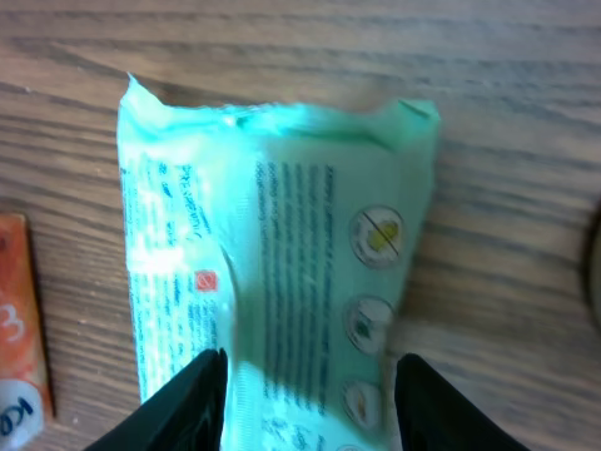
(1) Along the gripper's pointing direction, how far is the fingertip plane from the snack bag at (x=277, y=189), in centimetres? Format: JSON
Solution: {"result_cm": 1.5}
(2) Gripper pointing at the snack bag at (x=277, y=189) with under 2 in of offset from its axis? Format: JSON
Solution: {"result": true}
